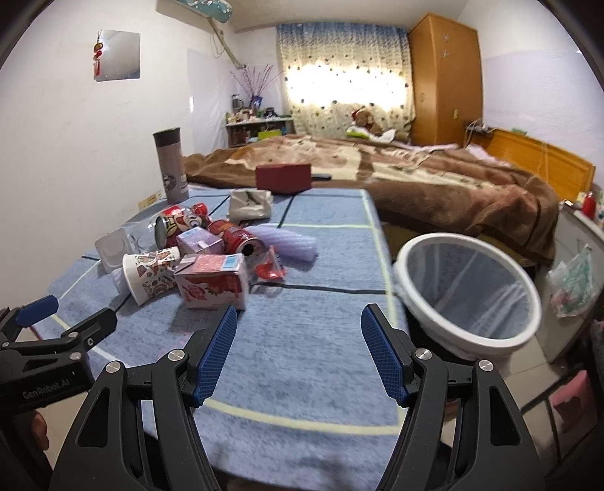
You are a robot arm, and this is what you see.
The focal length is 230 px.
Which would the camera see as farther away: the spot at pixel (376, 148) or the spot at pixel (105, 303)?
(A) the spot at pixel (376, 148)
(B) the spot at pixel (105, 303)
(A) the spot at pixel (376, 148)
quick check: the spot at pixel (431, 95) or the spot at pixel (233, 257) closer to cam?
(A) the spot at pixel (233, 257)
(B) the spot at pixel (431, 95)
(A) the spot at pixel (233, 257)
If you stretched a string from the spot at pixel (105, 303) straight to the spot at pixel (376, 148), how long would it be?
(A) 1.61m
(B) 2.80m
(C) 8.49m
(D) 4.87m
(A) 1.61m
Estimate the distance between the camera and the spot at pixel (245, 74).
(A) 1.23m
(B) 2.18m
(B) 2.18m
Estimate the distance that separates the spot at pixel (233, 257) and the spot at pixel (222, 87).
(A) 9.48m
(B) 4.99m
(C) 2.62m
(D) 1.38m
(C) 2.62m
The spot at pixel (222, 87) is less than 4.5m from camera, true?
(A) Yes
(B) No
(A) Yes
